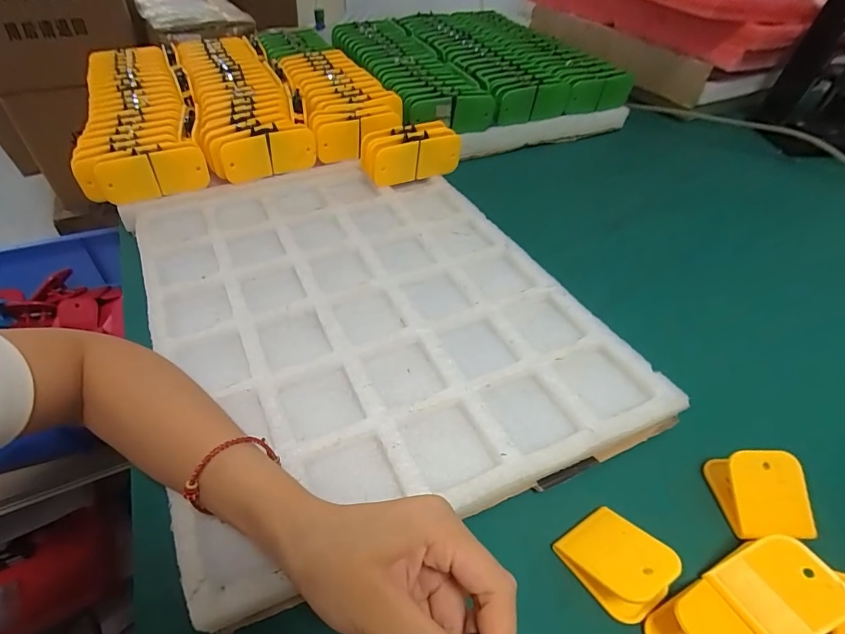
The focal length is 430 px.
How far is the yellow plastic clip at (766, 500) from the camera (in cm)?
29.0
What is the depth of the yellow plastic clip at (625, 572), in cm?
25.8
